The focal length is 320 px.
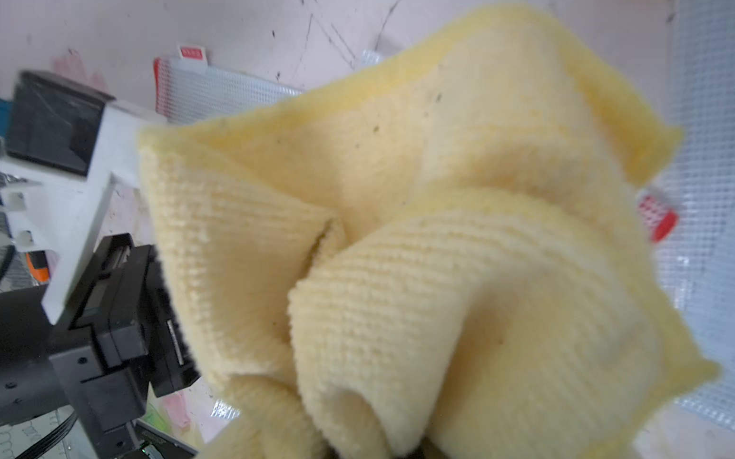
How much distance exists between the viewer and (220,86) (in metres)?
0.26

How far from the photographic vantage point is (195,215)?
0.06 metres

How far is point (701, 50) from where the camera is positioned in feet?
0.45

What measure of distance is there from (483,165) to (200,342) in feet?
0.20

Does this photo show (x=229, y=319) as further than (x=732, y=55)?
No

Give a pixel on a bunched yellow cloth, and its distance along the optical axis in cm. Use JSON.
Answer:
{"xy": [414, 254], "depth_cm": 5.5}

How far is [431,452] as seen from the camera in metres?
0.07

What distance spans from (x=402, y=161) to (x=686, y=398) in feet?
0.67

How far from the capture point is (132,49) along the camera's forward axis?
29.9 cm

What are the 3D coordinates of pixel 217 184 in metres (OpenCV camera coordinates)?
(-0.028, -0.008, 0.060)

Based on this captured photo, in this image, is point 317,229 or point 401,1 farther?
point 401,1

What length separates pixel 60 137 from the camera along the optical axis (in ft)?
0.43

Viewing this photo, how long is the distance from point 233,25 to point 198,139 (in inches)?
8.97

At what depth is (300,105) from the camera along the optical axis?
71mm

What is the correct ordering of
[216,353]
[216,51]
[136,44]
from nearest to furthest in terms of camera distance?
[216,353]
[216,51]
[136,44]

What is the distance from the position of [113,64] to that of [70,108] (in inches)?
9.78

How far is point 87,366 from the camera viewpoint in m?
0.13

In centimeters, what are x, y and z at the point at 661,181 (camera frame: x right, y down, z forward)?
(13.9, -2.1, 15.0)
